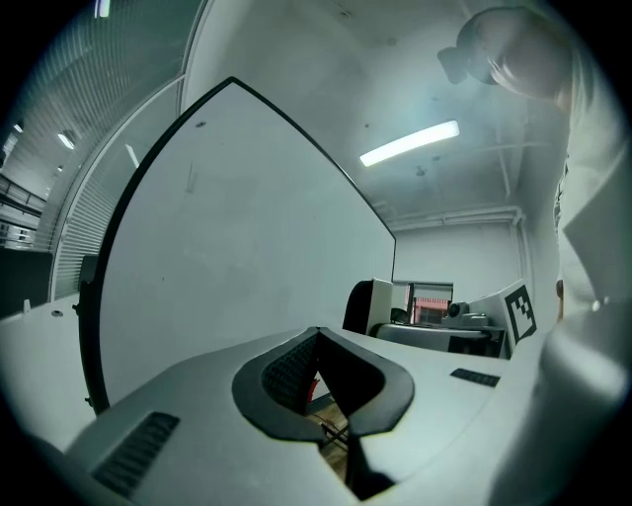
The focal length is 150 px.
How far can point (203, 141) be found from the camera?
227mm

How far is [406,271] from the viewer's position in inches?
105.15

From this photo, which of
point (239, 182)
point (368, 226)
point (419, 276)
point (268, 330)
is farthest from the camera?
point (419, 276)

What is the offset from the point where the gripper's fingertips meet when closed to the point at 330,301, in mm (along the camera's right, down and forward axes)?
(43, 114, 378)

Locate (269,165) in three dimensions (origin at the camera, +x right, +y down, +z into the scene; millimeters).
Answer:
(-117, -222, 340)

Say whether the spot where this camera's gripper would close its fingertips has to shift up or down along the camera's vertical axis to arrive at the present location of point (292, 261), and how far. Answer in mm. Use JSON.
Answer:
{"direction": "up", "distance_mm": 30}

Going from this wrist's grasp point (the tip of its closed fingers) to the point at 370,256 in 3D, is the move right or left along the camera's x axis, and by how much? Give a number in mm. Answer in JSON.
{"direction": "right", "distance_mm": 268}

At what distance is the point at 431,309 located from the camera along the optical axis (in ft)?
7.231

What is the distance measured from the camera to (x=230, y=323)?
269 mm

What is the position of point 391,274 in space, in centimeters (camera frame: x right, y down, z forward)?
(52.2, 14.8, 94.9)

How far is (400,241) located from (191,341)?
3426 mm

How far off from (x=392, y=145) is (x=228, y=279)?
1952 millimetres

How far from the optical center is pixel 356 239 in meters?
0.622

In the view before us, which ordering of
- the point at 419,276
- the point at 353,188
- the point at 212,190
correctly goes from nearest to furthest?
the point at 212,190
the point at 353,188
the point at 419,276

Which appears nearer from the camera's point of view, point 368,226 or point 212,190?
point 212,190

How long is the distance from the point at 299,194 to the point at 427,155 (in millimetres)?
2243

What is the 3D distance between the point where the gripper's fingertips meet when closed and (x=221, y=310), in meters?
0.254

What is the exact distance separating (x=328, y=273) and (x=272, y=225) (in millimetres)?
240

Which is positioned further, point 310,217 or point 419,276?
point 419,276

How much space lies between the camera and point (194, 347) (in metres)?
0.212

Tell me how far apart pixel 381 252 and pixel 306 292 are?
58.9 centimetres

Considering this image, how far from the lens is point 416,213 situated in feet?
8.168

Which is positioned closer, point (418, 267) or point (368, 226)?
point (368, 226)

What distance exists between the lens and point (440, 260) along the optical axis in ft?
7.351

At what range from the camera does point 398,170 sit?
2084mm

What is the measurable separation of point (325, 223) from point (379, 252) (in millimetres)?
468

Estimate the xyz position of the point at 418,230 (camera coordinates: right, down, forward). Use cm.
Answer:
(211.4, -44.9, 269.6)
